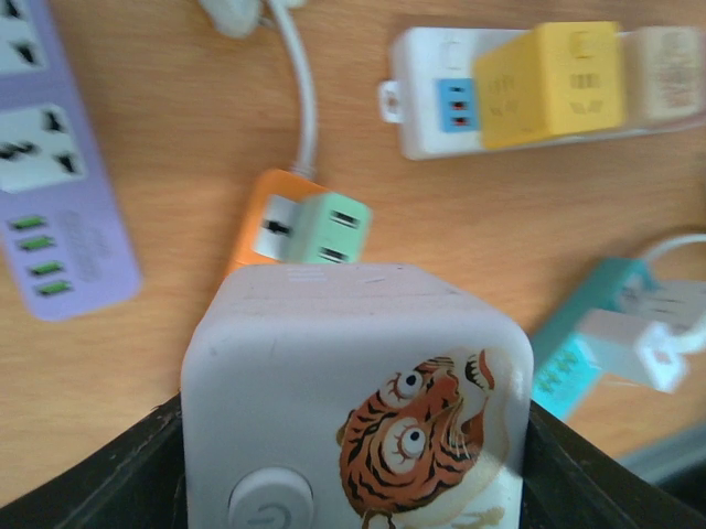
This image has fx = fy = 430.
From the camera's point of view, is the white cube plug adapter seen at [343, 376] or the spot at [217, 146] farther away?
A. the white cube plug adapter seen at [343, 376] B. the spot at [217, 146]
B
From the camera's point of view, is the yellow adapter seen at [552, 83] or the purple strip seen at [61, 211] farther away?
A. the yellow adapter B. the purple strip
A
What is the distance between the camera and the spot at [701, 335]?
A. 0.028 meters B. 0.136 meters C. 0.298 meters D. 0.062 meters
C
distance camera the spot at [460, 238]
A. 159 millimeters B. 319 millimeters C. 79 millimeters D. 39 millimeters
B
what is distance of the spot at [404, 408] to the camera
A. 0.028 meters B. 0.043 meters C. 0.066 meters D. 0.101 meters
C
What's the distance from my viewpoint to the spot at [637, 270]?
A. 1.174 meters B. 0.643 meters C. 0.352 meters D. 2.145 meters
C
